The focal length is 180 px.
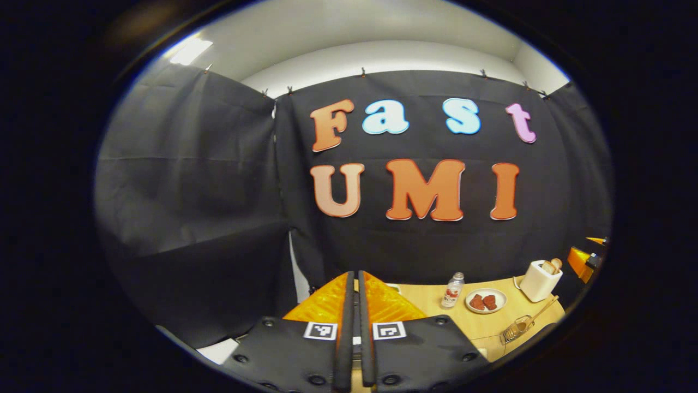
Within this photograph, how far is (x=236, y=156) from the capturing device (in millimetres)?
747

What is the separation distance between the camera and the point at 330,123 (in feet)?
2.991

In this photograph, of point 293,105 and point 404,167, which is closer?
point 404,167

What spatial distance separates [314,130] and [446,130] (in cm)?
73.7

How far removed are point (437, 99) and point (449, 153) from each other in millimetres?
333

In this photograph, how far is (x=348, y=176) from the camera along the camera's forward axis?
88.5cm

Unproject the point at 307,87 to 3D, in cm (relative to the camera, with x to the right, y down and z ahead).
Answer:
(-31.0, -92.7, 100.3)

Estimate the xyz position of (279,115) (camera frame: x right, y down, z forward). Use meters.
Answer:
(-0.494, -0.667, 1.029)

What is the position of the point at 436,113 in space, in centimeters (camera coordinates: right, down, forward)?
(41.2, -46.1, 66.1)

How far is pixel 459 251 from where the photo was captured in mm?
635

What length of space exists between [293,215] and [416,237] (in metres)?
0.754

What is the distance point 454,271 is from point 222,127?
138.0 centimetres

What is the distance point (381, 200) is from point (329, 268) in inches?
23.29

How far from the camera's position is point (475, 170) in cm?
60.0

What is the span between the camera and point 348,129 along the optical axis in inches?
34.52

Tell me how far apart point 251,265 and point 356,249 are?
22.95 inches

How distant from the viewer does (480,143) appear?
0.576 meters

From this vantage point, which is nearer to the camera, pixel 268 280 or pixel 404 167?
pixel 404 167

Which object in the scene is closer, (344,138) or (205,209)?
(205,209)

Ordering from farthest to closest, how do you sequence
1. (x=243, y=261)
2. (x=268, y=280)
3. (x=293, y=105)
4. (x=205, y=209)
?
(x=293, y=105)
(x=268, y=280)
(x=243, y=261)
(x=205, y=209)

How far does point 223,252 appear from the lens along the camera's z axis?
603 mm

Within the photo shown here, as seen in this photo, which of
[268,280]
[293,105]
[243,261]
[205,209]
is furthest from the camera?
[293,105]

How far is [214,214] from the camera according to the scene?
595mm
